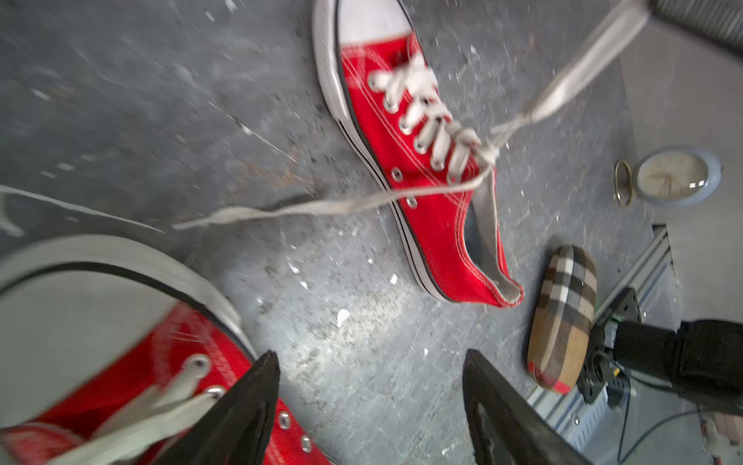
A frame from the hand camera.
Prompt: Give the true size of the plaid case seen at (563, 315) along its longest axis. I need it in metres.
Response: Best guess, 0.15 m.

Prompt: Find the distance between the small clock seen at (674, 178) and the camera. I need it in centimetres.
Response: Somewhere near 38 cm.

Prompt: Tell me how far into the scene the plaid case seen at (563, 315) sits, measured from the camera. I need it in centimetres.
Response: Approximately 29 cm.

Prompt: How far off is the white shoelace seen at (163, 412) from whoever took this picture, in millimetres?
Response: About 106 mm from the camera.

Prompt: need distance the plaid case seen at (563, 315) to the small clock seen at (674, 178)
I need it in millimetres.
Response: ~302 mm

